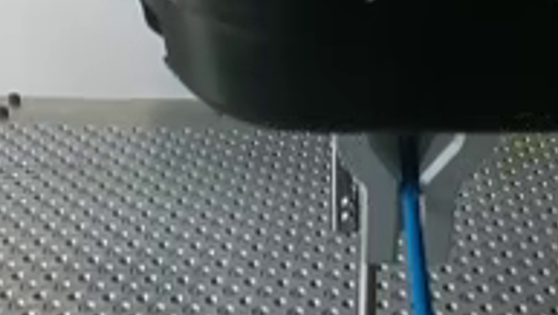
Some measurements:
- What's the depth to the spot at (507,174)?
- about 0.650 m
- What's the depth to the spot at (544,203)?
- about 0.608 m
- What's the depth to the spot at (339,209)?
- about 0.369 m
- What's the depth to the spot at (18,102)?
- about 0.794 m
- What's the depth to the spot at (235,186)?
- about 0.642 m
